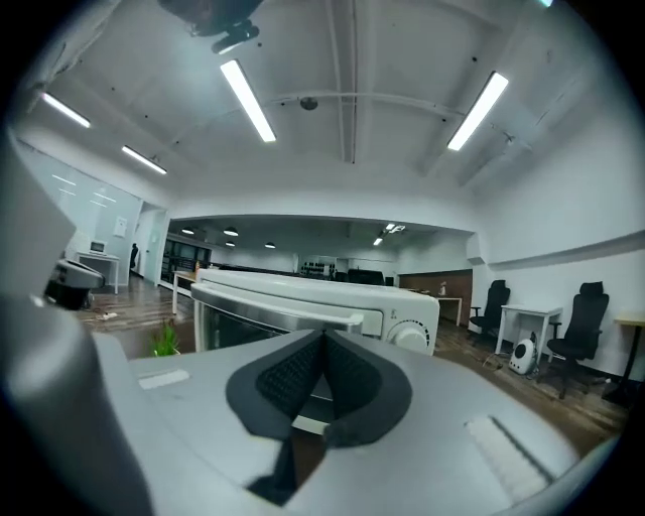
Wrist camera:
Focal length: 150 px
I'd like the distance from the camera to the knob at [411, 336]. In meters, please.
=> 0.147 m
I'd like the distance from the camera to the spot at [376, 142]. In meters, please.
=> 2.256 m
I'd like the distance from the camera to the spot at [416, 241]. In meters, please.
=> 4.110 m
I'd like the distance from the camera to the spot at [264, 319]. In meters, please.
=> 0.167 m
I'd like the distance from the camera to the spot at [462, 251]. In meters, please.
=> 2.711 m
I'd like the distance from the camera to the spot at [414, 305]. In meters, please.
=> 0.159 m
